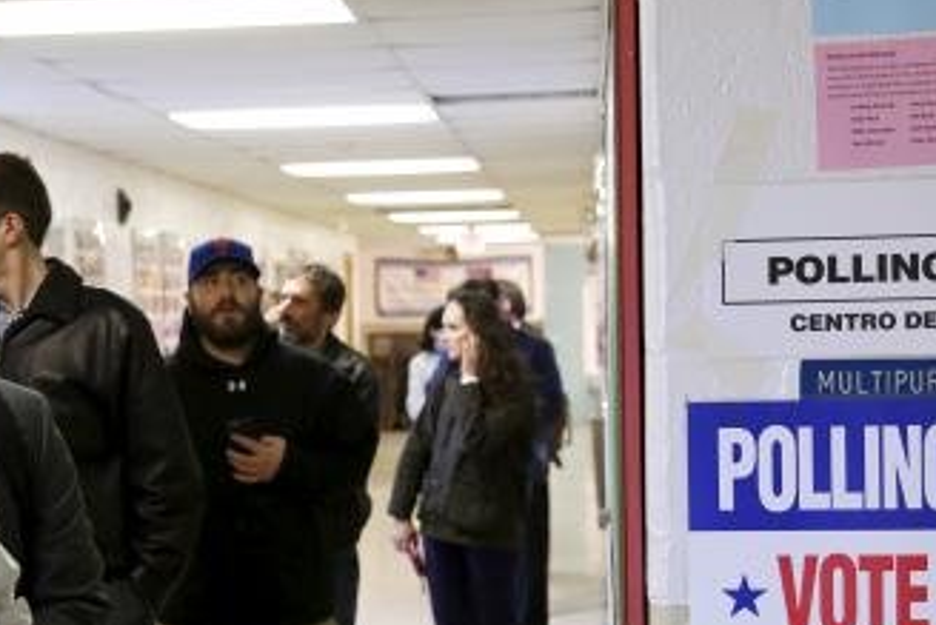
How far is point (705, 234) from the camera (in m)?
1.562
